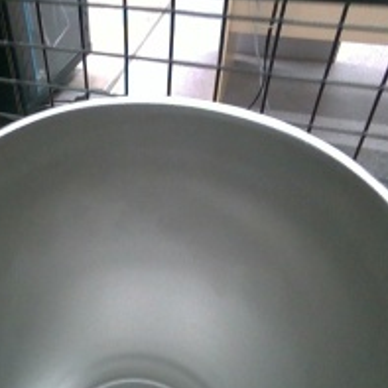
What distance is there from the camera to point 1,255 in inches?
3.39

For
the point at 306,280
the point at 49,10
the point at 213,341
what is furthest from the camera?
the point at 49,10

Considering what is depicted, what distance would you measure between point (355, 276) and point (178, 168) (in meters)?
0.041

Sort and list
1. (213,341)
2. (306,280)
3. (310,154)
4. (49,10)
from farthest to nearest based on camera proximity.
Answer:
(49,10)
(213,341)
(306,280)
(310,154)

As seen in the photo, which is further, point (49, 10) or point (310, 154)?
point (49, 10)

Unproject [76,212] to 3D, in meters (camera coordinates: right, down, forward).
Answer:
(-0.031, 0.005, 0.109)

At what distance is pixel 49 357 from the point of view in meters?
0.103

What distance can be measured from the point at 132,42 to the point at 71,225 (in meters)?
2.115

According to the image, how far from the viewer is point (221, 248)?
11.9cm

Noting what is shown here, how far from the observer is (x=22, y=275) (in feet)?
0.294

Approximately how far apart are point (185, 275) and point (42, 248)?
4.5 centimetres

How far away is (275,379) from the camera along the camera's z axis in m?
0.110

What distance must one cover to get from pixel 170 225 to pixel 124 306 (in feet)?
0.096

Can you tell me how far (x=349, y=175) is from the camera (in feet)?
0.272

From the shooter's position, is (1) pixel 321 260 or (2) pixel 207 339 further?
(2) pixel 207 339

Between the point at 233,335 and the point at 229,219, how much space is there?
0.033 meters

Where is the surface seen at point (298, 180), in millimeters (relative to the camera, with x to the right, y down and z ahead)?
(19, -3, 86)

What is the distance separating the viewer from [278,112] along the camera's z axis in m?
1.669

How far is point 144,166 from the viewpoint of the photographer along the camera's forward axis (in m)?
0.101

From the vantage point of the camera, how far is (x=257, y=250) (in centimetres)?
11.4

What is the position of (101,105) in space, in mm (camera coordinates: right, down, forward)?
(-18, -18, 84)
